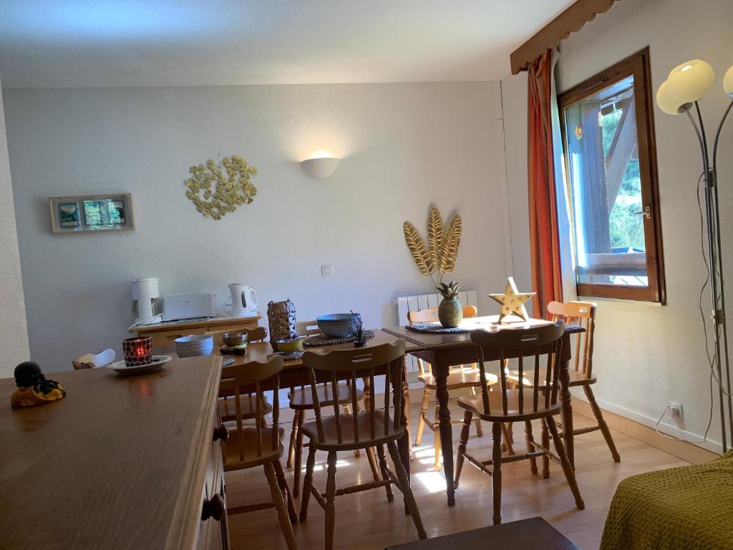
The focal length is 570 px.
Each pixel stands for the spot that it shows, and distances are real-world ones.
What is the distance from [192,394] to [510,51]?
12.8ft

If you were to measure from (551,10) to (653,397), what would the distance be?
237cm

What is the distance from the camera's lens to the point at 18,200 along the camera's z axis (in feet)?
13.6

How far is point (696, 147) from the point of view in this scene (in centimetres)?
285

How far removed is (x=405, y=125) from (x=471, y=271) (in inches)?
52.4

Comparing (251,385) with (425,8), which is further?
(425,8)

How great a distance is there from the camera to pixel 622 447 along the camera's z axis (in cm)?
329

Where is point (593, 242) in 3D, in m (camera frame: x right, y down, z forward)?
(1.52, -0.22, 3.86)

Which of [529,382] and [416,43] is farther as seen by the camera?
[416,43]

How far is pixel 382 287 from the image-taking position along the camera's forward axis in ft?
15.4

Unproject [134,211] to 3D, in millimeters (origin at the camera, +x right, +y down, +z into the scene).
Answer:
(-1733, -473, 4281)

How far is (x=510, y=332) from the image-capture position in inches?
93.0

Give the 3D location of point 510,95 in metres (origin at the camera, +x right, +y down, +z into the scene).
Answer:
(1.17, -1.46, 4.68)

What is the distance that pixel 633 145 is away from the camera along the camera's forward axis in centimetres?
337

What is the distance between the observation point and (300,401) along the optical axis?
118 inches

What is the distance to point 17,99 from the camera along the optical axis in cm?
411

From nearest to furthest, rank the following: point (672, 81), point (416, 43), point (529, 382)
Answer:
point (672, 81) → point (529, 382) → point (416, 43)

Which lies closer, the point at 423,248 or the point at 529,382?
the point at 529,382

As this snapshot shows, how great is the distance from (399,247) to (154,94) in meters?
2.22

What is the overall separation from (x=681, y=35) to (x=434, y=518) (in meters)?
2.63

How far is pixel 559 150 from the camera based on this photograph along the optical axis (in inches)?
154

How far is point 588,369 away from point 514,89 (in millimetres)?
2490

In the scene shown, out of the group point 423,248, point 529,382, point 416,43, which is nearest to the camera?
point 529,382
